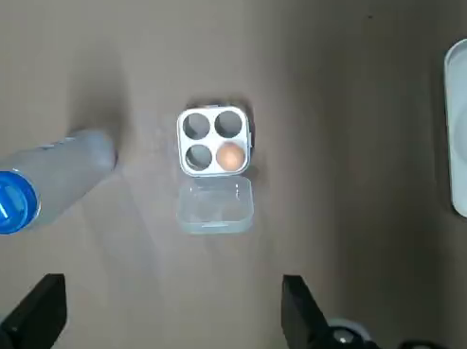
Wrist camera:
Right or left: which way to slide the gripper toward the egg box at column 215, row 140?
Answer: right
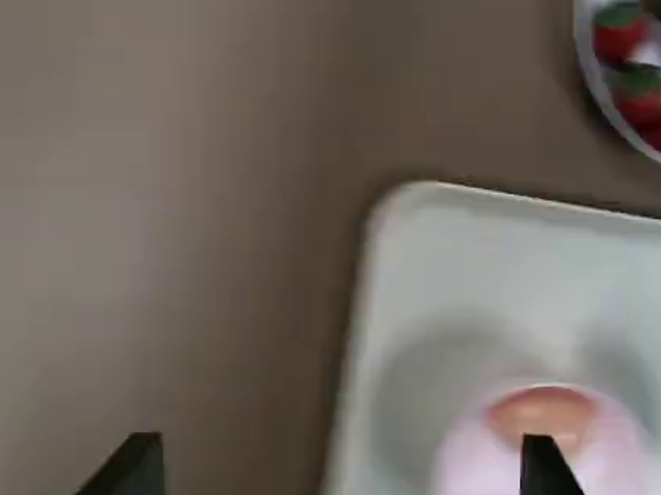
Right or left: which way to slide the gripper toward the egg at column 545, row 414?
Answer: right
